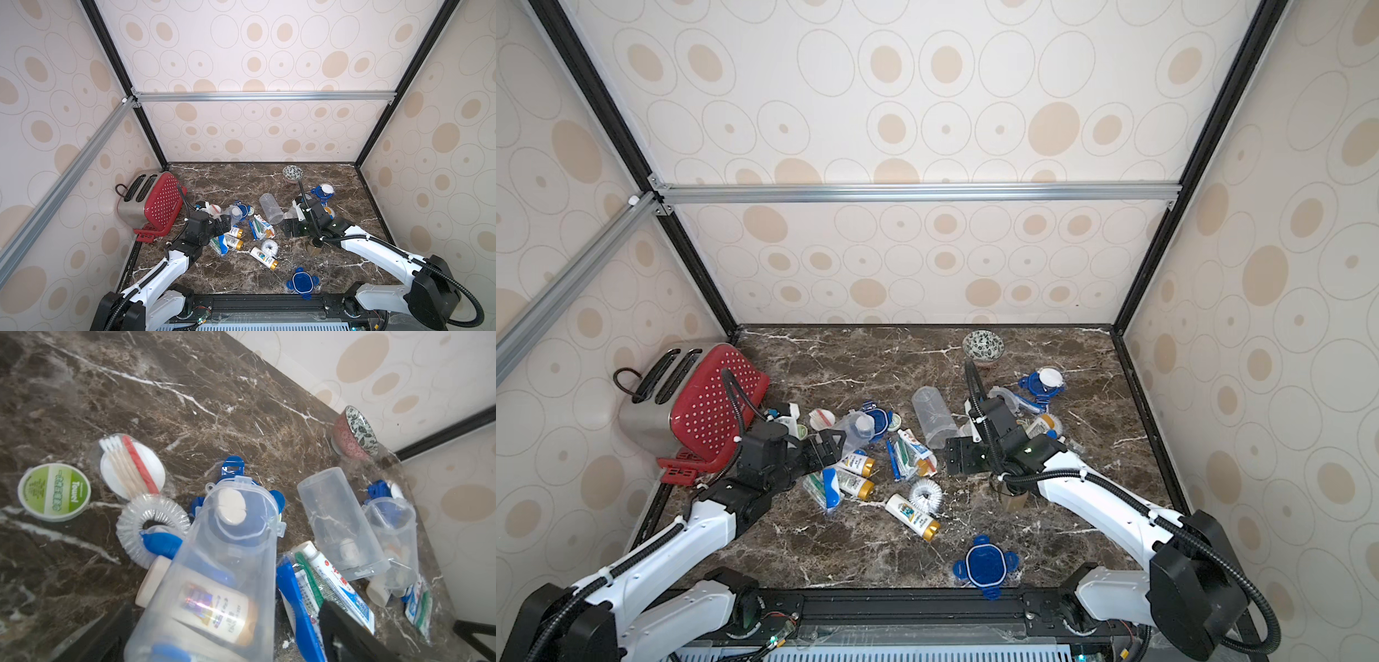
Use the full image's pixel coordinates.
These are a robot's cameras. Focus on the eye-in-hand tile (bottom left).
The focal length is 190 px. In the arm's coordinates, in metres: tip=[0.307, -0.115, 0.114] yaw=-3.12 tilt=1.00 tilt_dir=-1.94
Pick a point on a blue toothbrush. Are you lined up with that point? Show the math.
Blue toothbrush: at (298, 600)
Spot straight below the gripper: (167, 606)
Gap right in the image ≈ 0.130 m
Gap up in the image ≈ 0.002 m
Image right, in the arm's axes = (cos(yaw), sin(yaw)) = (cos(-3.12), sin(-3.12)) = (-1.000, -0.022)
Image up, in the arm's axes = (-sin(yaw), cos(yaw)) = (0.022, -1.000)
Move = gap right * image right + gap up * image up = 0.130 * (-1.000, -0.022) + 0.002 * (0.022, -1.000) = (-0.130, -0.005) m
New position = tip + move = (0.307, -0.115) + (-0.130, -0.005) = (0.177, -0.120) m
Length of the move = sqrt((-0.130)^2 + (-0.005)^2) = 0.130 m
Lined up (within 0.02 m)? 0.130 >= 0.02, so no
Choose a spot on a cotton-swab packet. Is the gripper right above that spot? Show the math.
Cotton-swab packet: at (132, 467)
Spot straight below the gripper: (167, 606)
Gap right in the image ≈ -0.052 m
Gap up in the image ≈ 0.118 m
Image right, in the arm's axes = (cos(yaw), sin(yaw)) = (cos(-3.12), sin(-3.12)) = (-1.000, -0.022)
Image up, in the arm's axes = (-sin(yaw), cos(yaw)) = (0.022, -1.000)
Move = gap right * image right + gap up * image up = -0.052 * (-1.000, -0.022) + 0.118 * (0.022, -1.000) = (0.055, -0.117) m
New position = tip + move = (0.307, -0.115) + (0.055, -0.117) = (0.362, -0.232) m
Length of the move = sqrt(0.055^2 + (-0.117)^2) = 0.129 m
Lined up (within 0.02 m)? 0.129 >= 0.02, so no
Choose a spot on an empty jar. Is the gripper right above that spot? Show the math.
Empty jar: at (340, 522)
Spot straight below the gripper: (167, 606)
Gap right in the image ≈ 0.223 m
Gap up in the image ≈ 0.096 m
Image right, in the arm's axes = (cos(yaw), sin(yaw)) = (cos(-3.12), sin(-3.12)) = (-1.000, -0.022)
Image up, in the arm's axes = (-sin(yaw), cos(yaw)) = (0.022, -1.000)
Move = gap right * image right + gap up * image up = 0.223 * (-1.000, -0.022) + 0.096 * (0.022, -1.000) = (-0.221, -0.101) m
New position = tip + move = (0.307, -0.115) + (-0.221, -0.101) = (0.086, -0.216) m
Length of the move = sqrt((-0.221)^2 + (-0.101)^2) = 0.243 m
Lined up (within 0.02 m)? 0.243 >= 0.02, so no
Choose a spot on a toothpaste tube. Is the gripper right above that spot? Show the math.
Toothpaste tube: at (337, 585)
Spot straight below the gripper: (167, 606)
Gap right in the image ≈ 0.173 m
Gap up in the image ≈ 0.016 m
Image right, in the arm's axes = (cos(yaw), sin(yaw)) = (cos(-3.12), sin(-3.12)) = (-1.000, -0.022)
Image up, in the arm's axes = (-sin(yaw), cos(yaw)) = (0.022, -1.000)
Move = gap right * image right + gap up * image up = 0.173 * (-1.000, -0.022) + 0.016 * (0.022, -1.000) = (-0.173, -0.020) m
New position = tip + move = (0.307, -0.115) + (-0.173, -0.020) = (0.134, -0.135) m
Length of the move = sqrt((-0.173)^2 + (-0.020)^2) = 0.174 m
Lined up (within 0.02 m)? 0.174 >= 0.02, so no
